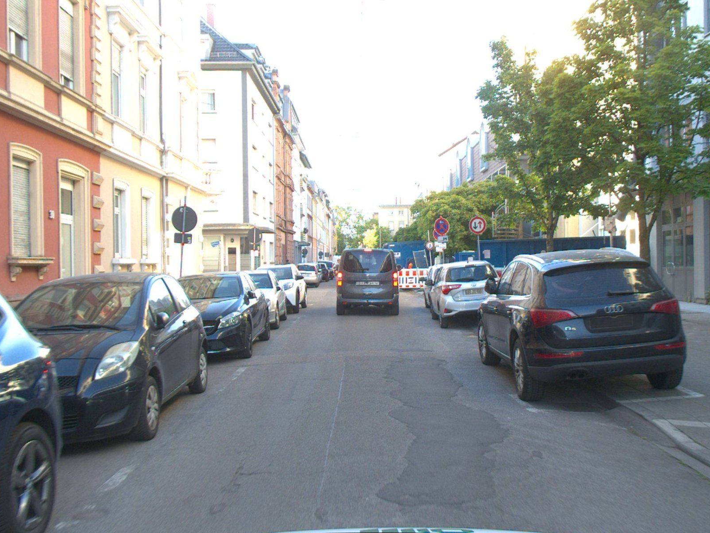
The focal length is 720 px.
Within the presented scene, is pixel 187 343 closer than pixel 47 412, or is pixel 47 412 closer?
pixel 47 412

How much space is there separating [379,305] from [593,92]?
908 centimetres

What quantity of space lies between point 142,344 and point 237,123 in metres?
37.0

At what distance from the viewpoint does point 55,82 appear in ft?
49.6

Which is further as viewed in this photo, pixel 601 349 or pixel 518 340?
pixel 518 340

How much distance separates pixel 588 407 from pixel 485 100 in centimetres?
1596

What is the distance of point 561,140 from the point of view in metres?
15.2

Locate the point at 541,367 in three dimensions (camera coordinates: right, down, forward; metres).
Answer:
(2.09, 1.08, 7.97)

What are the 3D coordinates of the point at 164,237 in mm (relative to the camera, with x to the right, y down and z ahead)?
(-6194, -903, 23516)

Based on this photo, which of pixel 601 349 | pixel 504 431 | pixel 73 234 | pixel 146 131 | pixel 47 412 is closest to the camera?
pixel 47 412

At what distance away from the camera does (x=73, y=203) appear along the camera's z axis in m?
16.9

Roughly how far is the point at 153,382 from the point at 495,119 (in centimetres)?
1812

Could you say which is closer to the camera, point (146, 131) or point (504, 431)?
point (504, 431)

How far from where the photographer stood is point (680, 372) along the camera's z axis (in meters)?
8.13

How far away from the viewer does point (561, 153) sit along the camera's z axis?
15.2 m

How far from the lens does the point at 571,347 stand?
7.71 meters

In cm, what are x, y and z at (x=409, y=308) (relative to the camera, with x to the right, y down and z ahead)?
(187, 135, 2431)

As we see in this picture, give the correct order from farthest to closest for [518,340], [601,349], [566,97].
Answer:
[566,97]
[518,340]
[601,349]

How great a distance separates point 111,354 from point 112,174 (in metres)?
13.4

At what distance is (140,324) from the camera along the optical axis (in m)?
7.01

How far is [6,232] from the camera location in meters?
13.1

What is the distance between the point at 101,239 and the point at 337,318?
6.38 meters

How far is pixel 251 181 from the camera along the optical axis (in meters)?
43.5
